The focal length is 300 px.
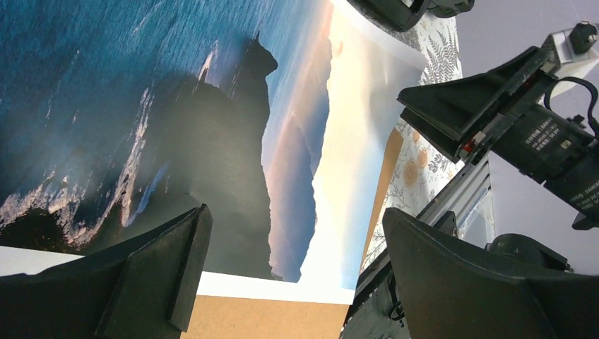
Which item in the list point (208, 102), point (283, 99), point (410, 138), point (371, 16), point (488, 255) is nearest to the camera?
point (488, 255)

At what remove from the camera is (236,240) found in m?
0.233

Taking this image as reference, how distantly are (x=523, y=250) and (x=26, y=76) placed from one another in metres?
0.468

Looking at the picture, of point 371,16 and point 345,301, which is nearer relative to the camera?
point 345,301

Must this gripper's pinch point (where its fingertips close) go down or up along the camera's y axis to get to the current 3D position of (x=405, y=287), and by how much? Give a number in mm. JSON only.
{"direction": "down", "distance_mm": 25}

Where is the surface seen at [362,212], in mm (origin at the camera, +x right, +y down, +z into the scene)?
(68, 44, 339)

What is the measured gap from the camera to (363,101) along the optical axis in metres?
0.337

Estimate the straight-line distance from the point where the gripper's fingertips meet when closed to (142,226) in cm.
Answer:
10.4

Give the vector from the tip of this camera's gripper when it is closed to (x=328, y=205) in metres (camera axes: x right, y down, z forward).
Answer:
(0.029, 0.014, 0.152)

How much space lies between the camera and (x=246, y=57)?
0.234 m

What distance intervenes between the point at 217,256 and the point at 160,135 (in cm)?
9.5

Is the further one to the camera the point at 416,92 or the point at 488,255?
the point at 416,92

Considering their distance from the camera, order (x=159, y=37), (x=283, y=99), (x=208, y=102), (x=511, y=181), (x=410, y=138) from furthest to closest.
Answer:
(x=511, y=181) > (x=410, y=138) > (x=283, y=99) > (x=208, y=102) > (x=159, y=37)

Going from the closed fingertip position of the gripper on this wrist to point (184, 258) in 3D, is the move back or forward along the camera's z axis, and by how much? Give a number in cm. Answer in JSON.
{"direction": "back", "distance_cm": 3.5}

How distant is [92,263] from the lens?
3.03 inches

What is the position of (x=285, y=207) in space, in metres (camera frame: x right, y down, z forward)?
(-0.014, 0.031, 0.264)

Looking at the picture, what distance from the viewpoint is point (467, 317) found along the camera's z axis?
75mm

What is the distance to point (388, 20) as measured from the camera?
0.348 metres

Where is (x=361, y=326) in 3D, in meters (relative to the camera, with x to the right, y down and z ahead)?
(0.069, 0.177, 0.347)

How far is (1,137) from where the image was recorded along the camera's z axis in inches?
5.66

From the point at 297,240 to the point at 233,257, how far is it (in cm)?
6.5

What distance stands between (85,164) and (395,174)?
1.083 ft

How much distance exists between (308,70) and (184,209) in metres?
0.164

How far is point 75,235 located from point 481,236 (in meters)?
0.672

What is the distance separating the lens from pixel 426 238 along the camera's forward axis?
0.327 feet

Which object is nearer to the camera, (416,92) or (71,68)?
(71,68)

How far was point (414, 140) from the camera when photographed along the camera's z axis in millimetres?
422
